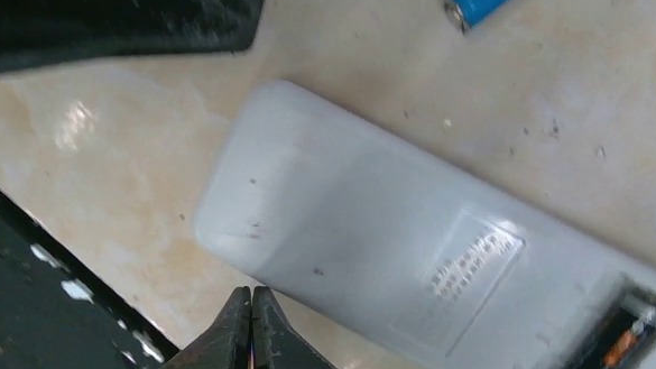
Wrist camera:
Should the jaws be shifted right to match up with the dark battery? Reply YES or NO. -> YES
